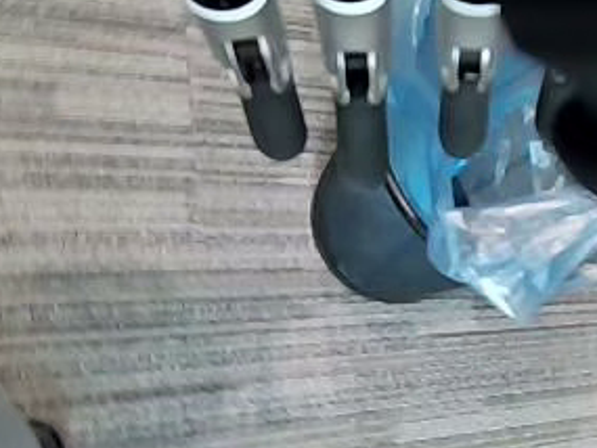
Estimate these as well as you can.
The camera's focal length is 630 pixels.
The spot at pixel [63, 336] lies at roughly 540 mm from the camera.
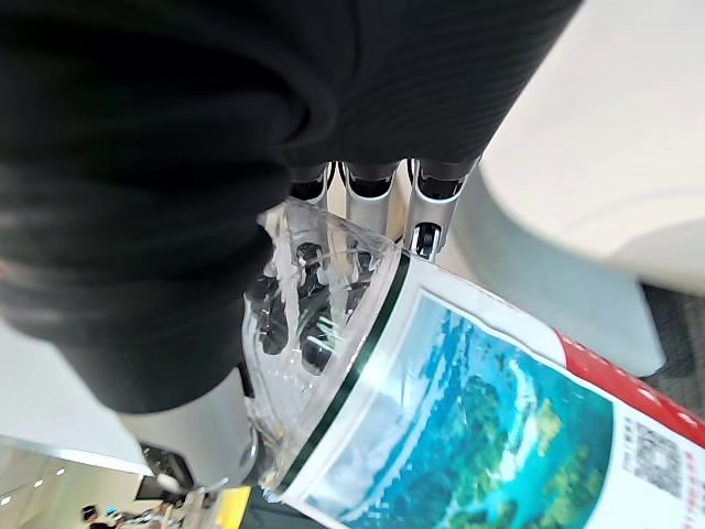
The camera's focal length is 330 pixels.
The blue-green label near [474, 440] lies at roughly 85 mm from the camera.
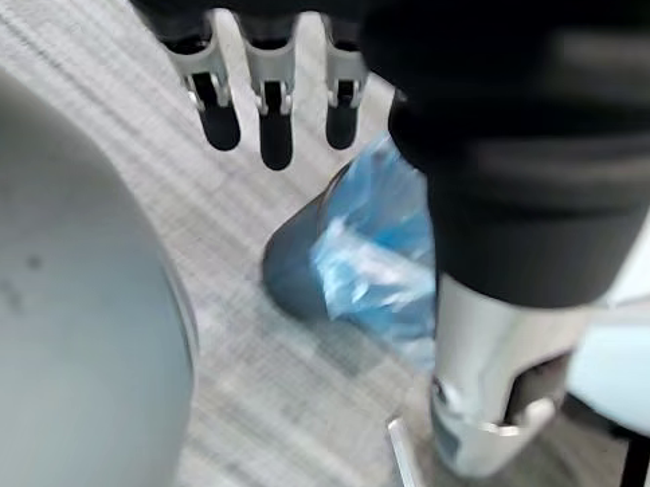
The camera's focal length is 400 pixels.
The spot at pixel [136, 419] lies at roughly 166 mm from the camera.
